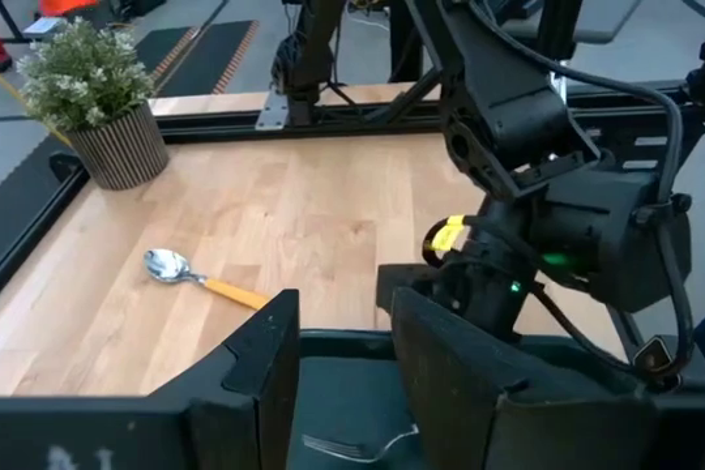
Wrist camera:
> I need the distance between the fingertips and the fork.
~297 millimeters.
